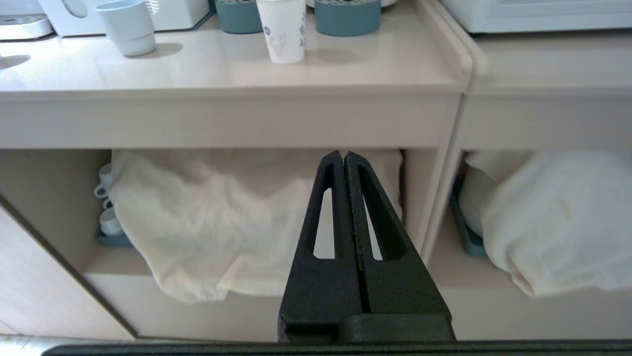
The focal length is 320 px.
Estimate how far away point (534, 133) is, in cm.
44.3
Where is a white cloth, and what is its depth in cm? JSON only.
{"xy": [211, 203], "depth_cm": 74.0}
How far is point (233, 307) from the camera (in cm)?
84.9
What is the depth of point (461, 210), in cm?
83.4
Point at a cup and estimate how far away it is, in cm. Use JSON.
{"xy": [126, 19], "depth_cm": 50.1}
